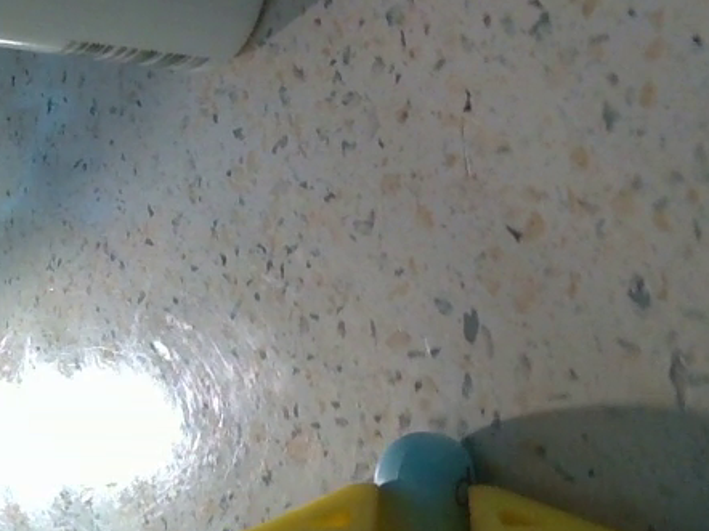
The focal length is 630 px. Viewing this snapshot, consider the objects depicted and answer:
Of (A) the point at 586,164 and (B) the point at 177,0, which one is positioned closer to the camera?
(A) the point at 586,164

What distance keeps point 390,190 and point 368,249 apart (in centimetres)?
1.1

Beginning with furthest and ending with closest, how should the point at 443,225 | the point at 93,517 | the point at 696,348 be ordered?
the point at 93,517 → the point at 443,225 → the point at 696,348

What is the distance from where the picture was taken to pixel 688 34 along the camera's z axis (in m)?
0.07

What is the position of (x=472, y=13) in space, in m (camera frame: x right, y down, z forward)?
(0.018, -0.038, 0.095)

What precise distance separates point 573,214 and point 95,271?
138 mm

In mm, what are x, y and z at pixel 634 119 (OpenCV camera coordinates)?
(36, -19, 79)

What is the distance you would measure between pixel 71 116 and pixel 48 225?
0.04m

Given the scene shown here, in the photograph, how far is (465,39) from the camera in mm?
96

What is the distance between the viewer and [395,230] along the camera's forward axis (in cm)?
10.6

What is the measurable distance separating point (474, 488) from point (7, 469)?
20.2 cm

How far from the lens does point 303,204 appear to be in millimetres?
121

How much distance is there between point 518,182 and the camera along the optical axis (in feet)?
0.30

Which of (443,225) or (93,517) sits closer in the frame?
(443,225)

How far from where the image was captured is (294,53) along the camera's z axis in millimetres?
122

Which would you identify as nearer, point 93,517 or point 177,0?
point 177,0

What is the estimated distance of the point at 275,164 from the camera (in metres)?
0.13

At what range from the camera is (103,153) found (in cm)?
17.4

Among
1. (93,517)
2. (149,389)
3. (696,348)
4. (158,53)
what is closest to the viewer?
(696,348)

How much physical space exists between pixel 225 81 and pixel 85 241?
2.86 inches

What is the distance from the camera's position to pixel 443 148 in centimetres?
9.9

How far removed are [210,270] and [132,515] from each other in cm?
7.6

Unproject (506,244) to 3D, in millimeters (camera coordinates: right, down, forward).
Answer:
(23, -3, 92)
